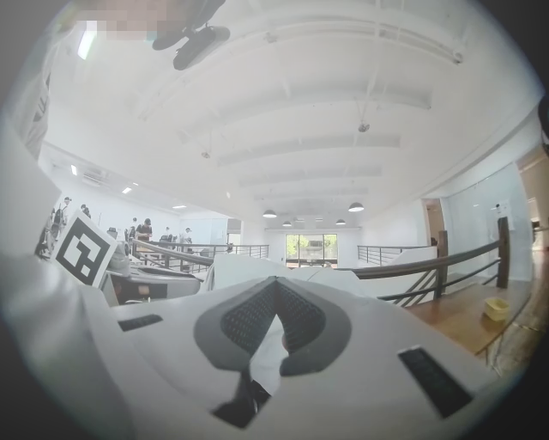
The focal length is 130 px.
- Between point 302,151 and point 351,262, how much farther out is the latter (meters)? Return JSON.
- {"result_m": 3.68}
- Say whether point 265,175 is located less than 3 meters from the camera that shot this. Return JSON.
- {"result": false}
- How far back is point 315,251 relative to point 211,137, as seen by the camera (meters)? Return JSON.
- {"result_m": 5.07}
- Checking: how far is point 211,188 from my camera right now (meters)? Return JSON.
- {"result_m": 4.34}
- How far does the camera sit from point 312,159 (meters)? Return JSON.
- {"result_m": 3.93}
